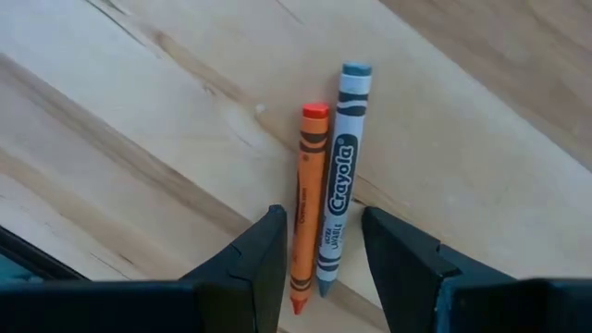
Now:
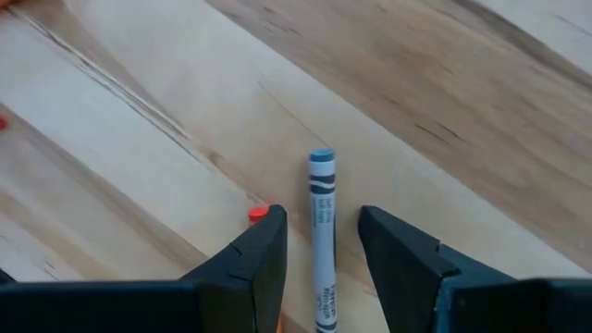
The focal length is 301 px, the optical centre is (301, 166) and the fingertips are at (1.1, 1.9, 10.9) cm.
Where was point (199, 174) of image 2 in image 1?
[151, 64]
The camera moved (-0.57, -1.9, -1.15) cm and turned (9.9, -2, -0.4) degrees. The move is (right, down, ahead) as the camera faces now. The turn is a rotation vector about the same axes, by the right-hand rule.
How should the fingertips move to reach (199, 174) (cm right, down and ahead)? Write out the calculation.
In image 1: (151, 64)
Lens distortion: small
With the camera's turn undone = (151, 64) rotated by (-9.9, 2, 0.4) degrees = (170, 120)
Parallax in y = 120 - 174 = -54 px
Pixels from centre = 120 - 166 = -46 px
Depth = (focal length * move down - pixels from centre * move ahead) / parallax = (301 * (-1.9) - (-46) * (-1.15)) / (-54) = (-571.9 - 52.9) / (-54) = -624.8 / (-54) = 11.6 cm
Right of the camera = (x - centre x) * depth / focal length = (199 - 301) * 11.6 / 301 = -3.9 cm
Down from the camera = (y - centre y) * depth / focal length = (174 - 166) * 11.6 / 301 = 0.3 cm
From the fingertips = (right, down, depth) - fingertips = (-3.9, 0.3, 11.6) - (1.1, 1.9, 10.9) = (-5.0, -1.6, 0.7) cm
Would the fingertips close on that exact spot? no
